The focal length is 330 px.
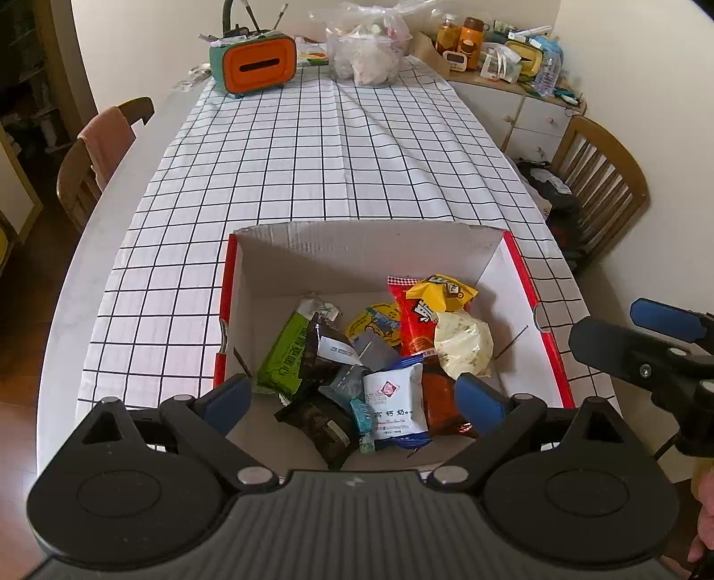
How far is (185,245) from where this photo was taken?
41.0 cm

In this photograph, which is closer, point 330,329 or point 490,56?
point 330,329

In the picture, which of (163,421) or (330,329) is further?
(330,329)

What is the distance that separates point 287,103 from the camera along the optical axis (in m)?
0.650

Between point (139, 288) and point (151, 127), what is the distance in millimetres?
485

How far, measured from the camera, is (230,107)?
0.637 m

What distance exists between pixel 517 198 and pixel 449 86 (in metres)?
0.495

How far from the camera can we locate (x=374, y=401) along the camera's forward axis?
0.929 ft

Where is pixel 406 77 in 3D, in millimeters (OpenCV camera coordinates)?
(154, -630, 799)

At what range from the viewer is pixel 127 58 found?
75.5cm

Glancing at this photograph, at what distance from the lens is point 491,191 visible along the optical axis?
0.521 m

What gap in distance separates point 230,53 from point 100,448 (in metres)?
0.786

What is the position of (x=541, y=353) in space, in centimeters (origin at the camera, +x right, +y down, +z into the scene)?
(16.7, 4.9, 26.0)

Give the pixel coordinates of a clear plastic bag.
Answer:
(371,49)

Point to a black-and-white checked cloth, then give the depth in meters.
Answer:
[330,152], 0.544 meters

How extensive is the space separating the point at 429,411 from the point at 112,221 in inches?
20.87

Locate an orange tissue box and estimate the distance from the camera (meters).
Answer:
(259,63), 0.610 meters

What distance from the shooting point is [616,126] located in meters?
0.747

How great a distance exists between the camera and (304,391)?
29.5 cm

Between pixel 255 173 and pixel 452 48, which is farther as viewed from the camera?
pixel 452 48

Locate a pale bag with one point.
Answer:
[464, 344]
